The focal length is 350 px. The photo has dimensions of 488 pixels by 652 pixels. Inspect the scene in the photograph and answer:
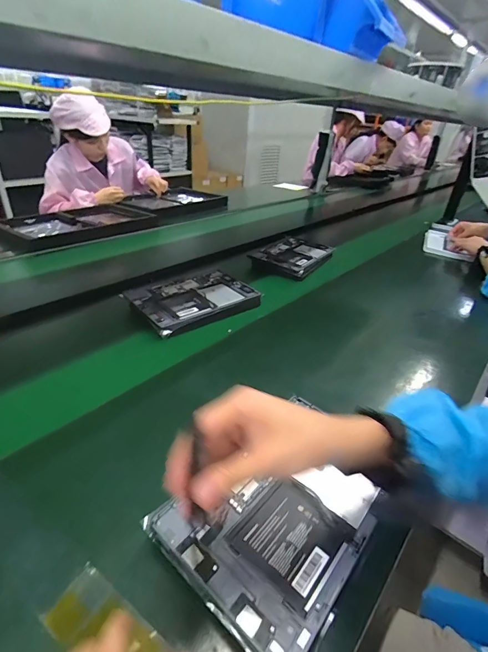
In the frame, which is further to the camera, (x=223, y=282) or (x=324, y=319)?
(x=223, y=282)

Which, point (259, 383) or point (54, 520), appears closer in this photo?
point (54, 520)

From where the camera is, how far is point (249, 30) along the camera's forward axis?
1.455 feet

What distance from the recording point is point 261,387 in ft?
1.887

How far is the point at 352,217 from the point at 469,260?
582 millimetres

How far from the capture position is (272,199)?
2183 mm

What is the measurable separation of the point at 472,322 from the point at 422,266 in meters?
0.270

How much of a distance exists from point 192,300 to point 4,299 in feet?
1.884

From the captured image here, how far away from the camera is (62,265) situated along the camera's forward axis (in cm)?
103.9

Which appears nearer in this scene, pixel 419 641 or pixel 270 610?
pixel 270 610

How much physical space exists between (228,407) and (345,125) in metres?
2.806

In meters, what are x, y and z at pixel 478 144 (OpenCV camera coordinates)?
(0.882, -0.682, 1.302)

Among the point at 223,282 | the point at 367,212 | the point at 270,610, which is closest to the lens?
the point at 270,610

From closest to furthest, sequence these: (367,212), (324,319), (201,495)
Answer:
1. (201,495)
2. (324,319)
3. (367,212)

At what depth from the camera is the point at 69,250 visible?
105.6cm

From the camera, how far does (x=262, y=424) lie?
257mm

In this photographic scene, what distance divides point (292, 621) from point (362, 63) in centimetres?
85.9

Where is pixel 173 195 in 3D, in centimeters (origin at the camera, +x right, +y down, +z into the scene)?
(-33.2, -61.1, 162.6)

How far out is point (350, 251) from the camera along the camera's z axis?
1114 mm

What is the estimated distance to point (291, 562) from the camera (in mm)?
320

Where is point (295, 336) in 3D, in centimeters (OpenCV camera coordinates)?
(9.9, 2.0, 66.1)

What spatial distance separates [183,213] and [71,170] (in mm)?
500

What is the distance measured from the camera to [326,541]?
0.340m
